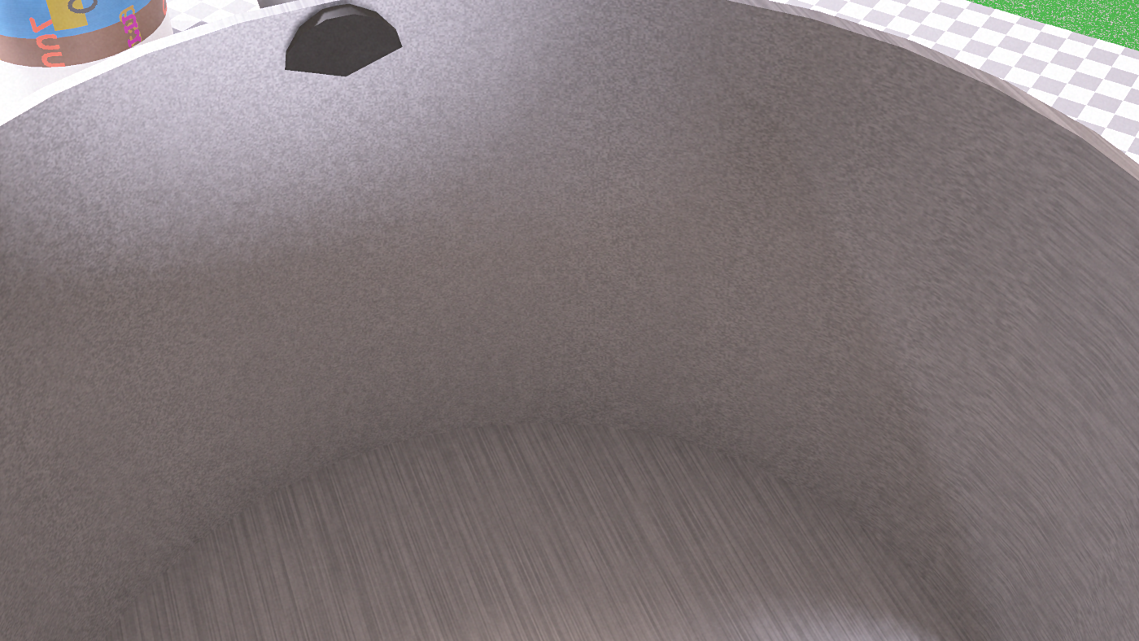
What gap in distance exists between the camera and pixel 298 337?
0.273 m

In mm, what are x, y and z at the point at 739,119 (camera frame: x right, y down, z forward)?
(31, -37, 246)

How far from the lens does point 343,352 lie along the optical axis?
0.281m

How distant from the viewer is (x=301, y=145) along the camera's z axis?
24.6cm

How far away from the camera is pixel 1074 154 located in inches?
8.05

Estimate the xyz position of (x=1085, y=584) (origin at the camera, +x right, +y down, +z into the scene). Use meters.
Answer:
(0.087, 0.045, 0.226)

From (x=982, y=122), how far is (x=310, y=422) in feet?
0.500

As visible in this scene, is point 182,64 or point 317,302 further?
point 317,302

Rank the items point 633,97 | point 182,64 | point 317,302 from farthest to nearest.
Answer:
point 317,302 > point 633,97 > point 182,64

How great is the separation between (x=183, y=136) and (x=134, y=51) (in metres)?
0.018

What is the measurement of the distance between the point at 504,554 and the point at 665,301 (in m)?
0.063

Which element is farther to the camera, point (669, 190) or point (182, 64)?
point (669, 190)

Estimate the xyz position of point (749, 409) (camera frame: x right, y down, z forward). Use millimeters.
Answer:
(39, 19, 291)

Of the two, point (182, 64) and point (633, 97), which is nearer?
point (182, 64)

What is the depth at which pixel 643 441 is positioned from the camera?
12.03 inches

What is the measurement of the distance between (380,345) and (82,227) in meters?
0.076

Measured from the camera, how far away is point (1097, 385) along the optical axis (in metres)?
0.214

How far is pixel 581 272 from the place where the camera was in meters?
0.279

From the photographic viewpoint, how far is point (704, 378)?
29.0 cm

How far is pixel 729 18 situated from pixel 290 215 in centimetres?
9.0

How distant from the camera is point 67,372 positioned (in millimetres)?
234

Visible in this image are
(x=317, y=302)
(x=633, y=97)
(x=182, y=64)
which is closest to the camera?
(x=182, y=64)

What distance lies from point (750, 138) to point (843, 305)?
0.038 metres
